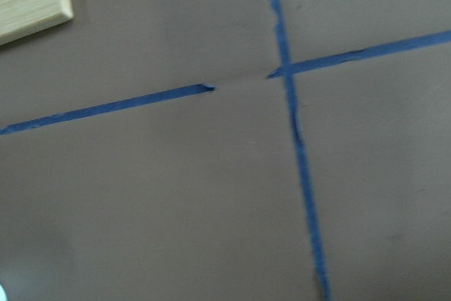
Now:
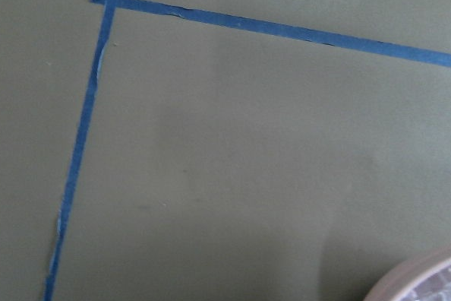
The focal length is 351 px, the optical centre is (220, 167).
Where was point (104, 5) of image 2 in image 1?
[282, 76]
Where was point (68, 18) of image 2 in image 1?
[256, 101]
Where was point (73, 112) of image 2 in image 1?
[292, 176]
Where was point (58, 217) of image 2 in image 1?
[315, 273]
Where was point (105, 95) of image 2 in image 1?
[315, 150]
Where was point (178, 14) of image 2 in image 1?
[353, 56]
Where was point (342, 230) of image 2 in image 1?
out of view
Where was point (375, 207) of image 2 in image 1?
out of view
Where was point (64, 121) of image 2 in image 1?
[287, 187]
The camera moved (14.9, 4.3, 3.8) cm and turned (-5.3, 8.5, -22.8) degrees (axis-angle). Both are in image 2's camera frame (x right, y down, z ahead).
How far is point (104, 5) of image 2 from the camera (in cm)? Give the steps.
In image 1: (282, 76)
Lens distortion: small
Without the rotation = (282, 76) rotated by (5.3, -8.5, 22.8) degrees = (268, 65)
Parallax in x = 268 − 104 = 164 px
Pixels from centre = 268 − 220 = 48 px
Depth = (focal length × move right − pixels from centre × move ahead) ÷ parallax = (351 × 14.9 − 48 × 3.8) ÷ 164 = (5229.9 − 182.4) ÷ 164 = 5047.5 ÷ 164 = 30.8 cm
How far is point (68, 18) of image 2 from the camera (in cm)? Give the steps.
In image 1: (256, 101)
Lens distortion: small
Without the rotation = (256, 101) rotated by (5.3, -8.5, 22.8) degrees = (235, 78)
Parallax in x = 235 − 68 = 167 px
Pixels from centre = 235 − 220 = 15 px
Depth = (focal length × move right − pixels from centre × move ahead) ÷ parallax = (351 × 14.9 − 15 × 3.8) ÷ 167 = (5229.9 − 57) ÷ 167 = 5172.9 ÷ 167 = 31.0 cm
